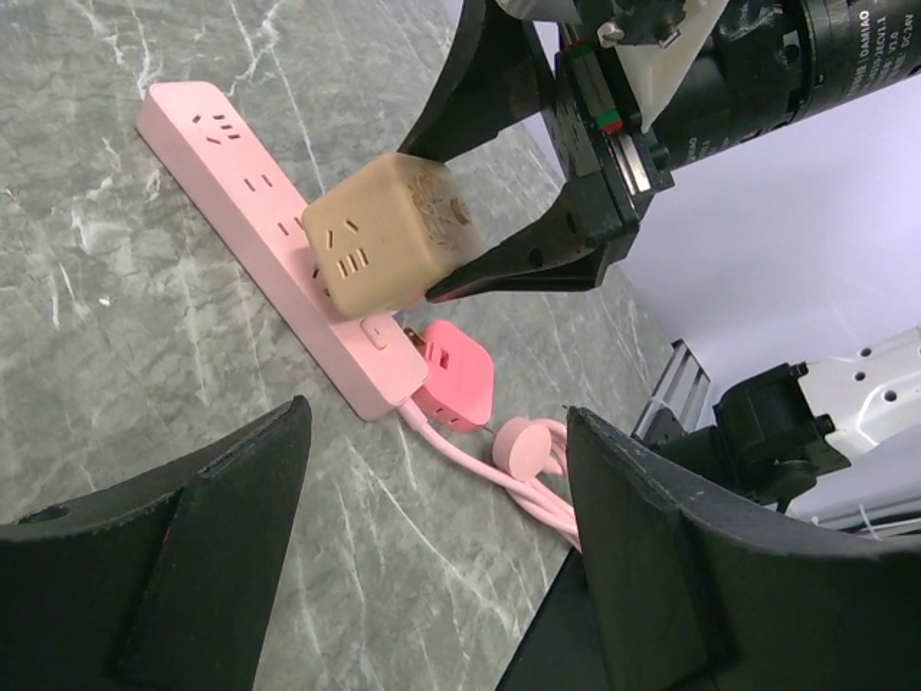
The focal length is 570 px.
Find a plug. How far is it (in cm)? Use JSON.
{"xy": [392, 229], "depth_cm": 23.4}
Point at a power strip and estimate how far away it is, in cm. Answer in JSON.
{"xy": [190, 123], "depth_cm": 27.9}
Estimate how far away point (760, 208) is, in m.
0.643
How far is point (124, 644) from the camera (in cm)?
7.0
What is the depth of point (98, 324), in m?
0.230
